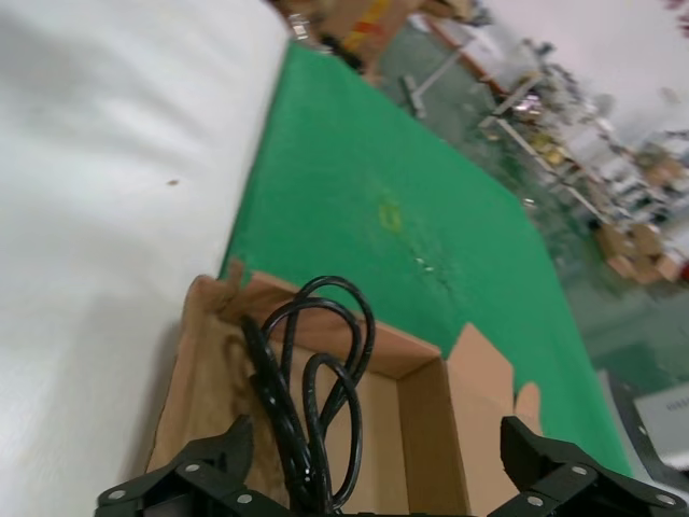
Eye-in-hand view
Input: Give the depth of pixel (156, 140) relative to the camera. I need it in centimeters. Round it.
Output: 35
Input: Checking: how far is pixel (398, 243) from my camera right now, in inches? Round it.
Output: 19
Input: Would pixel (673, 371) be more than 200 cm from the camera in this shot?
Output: yes
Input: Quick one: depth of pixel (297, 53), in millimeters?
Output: 585
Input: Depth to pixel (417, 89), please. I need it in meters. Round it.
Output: 3.39
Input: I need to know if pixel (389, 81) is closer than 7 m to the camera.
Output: yes
